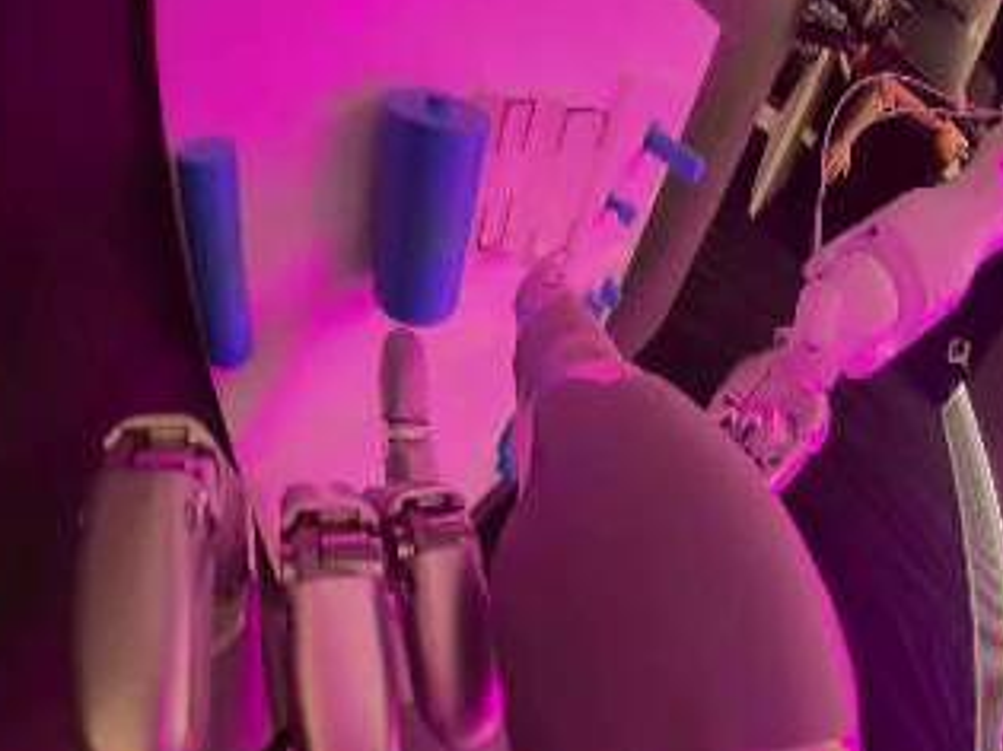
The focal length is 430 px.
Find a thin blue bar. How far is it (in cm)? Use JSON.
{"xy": [211, 249], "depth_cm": 8.5}
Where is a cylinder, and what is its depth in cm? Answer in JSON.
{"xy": [425, 205], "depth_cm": 11.8}
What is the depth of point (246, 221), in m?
0.102
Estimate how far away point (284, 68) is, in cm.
8.5
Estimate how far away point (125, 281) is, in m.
0.082
